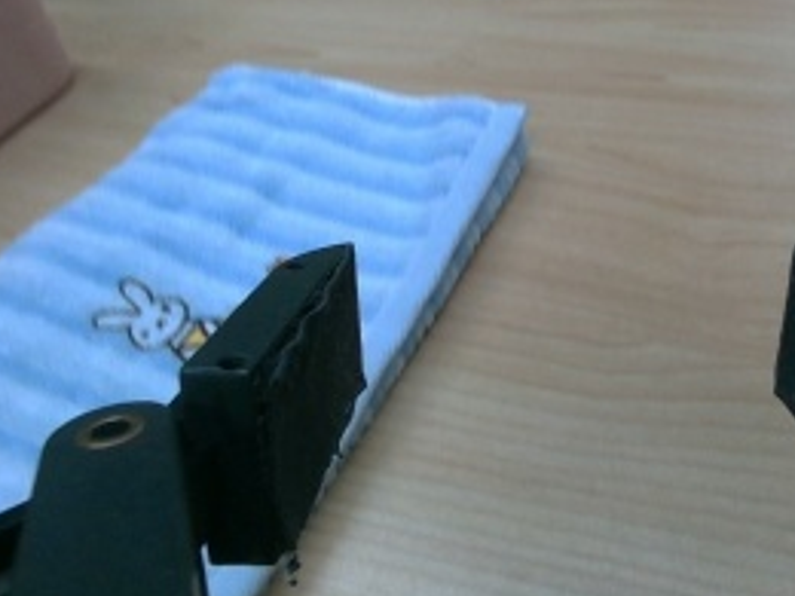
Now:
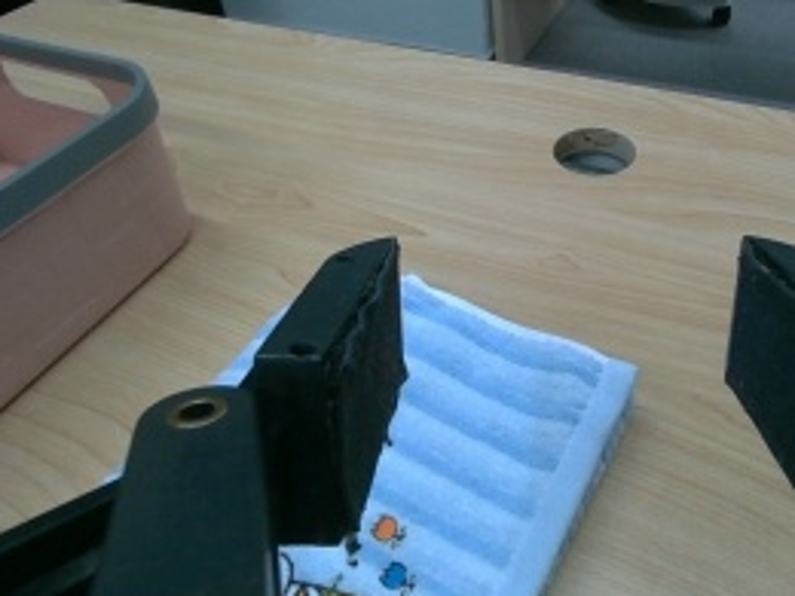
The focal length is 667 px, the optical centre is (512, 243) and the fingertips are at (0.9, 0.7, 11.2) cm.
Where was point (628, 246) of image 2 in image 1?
[525, 41]
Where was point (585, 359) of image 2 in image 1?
[476, 106]
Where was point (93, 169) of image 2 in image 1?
out of view
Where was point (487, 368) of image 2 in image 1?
[380, 135]
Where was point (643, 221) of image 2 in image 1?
[540, 22]
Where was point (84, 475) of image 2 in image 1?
out of view
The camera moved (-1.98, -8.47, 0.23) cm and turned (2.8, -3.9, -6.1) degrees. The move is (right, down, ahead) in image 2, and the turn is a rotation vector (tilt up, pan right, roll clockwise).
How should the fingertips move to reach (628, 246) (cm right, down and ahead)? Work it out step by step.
Match in image 1: (525, 41)
Lens distortion: small
Corrected for the turn = (525, 41) rotated by (-2.8, 3.9, 6.1) degrees = (590, 80)
Parallax in y = 80 - 246 = -166 px
Pixels from centre = 80 - 243 = -163 px
Depth = (focal length × move down - pixels from centre × move ahead) / parallax = (667 × (-8.47) - (-163) × 0.23) / (-166) = (-5649.49 - (-37.49)) / (-166) = -5612 / (-166) = 33.8 cm
Right of the camera = (x - centre x) × depth / focal length = (628 - 512) × 33.8 / 667 = 5.9 cm
Down from the camera = (y - centre y) × depth / focal length = (246 - 243) × 33.8 / 667 = 0.2 cm
From the fingertips = (right, down, depth) - fingertips = (5.9, 0.2, 33.8) - (0.9, 0.7, 11.2) = (5.0, -0.5, 22.6) cm
Between the fingers? no
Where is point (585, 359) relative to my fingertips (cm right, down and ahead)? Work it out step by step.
Match in image 1: (476, 106)
Lens distortion: small
Corrected for the turn = (476, 106) rotated by (-2.8, 3.9, 6.1) degrees = (534, 139)
Parallax in y = 139 - 359 = -220 px
Pixels from centre = 139 - 243 = -104 px
Depth = (focal length × move down - pixels from centre × move ahead) / parallax = (667 × (-8.47) - (-104) × 0.23) / (-220) = (-5649.49 - (-23.92)) / (-220) = -5625.57 / (-220) = 25.6 cm
Right of the camera = (x - centre x) × depth / focal length = (585 - 512) × 25.6 / 667 = 2.8 cm
Down from the camera = (y - centre y) × depth / focal length = (359 - 243) × 25.6 / 667 = 4.5 cm
From the fingertips = (right, down, depth) - fingertips = (2.8, 4.5, 25.6) - (0.9, 0.7, 11.2) = (1.9, 3.8, 14.4) cm
Between the fingers? no
